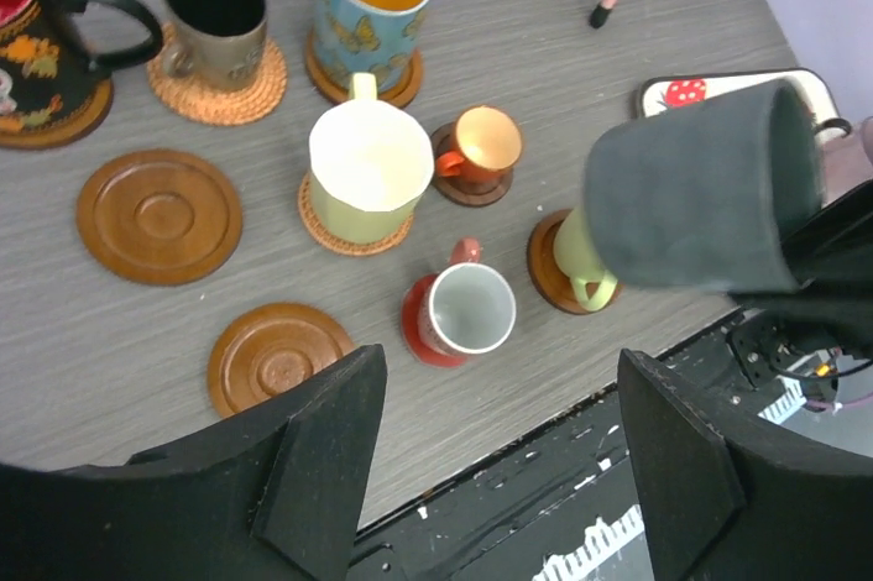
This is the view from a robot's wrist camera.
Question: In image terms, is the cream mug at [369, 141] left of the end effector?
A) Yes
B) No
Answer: A)

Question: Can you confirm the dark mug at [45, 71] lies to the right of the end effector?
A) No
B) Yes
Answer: A)

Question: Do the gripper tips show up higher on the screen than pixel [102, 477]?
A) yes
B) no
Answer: A)

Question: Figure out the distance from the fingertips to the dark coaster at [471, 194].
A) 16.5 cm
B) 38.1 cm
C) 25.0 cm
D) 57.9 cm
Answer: B)

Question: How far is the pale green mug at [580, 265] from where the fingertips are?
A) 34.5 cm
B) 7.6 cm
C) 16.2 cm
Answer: A)

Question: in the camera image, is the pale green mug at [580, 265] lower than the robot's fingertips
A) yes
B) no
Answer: B)

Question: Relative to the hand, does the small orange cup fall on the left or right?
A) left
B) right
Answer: A)

